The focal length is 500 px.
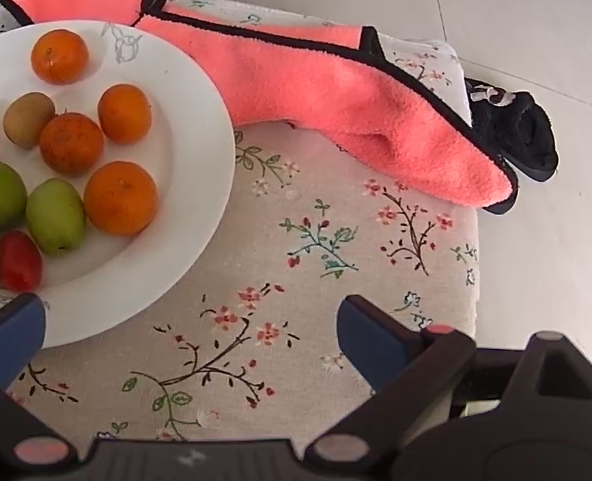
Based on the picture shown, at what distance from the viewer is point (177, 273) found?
0.210 metres

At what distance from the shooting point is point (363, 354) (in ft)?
0.382

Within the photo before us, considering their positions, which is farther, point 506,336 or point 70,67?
point 506,336

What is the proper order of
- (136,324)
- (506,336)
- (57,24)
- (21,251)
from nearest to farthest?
1. (21,251)
2. (136,324)
3. (57,24)
4. (506,336)

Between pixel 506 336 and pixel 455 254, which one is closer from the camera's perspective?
pixel 455 254

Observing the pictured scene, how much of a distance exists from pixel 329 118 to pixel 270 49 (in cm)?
4.9

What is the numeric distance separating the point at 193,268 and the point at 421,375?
0.169 m

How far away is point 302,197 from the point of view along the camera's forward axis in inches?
10.52

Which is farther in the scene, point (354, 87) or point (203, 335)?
point (354, 87)

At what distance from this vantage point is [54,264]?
0.690 ft

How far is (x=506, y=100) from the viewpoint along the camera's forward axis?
0.707 meters

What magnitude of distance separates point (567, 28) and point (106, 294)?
126.2 cm

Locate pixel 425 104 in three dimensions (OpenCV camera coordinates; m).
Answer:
(0.068, -0.067, 0.249)

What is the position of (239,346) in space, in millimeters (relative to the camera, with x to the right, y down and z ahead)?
(-24, 47, 222)

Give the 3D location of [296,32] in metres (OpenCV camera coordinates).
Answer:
(0.004, -0.125, 0.291)

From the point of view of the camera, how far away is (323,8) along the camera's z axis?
0.878 metres

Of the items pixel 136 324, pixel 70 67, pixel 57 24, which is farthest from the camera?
pixel 57 24

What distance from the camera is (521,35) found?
978 mm

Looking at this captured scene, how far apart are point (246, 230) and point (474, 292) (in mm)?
130

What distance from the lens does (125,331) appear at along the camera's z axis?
21.2 cm

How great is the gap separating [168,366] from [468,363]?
15.2 cm

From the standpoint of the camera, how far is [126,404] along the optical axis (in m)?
0.197

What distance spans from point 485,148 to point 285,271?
0.124m
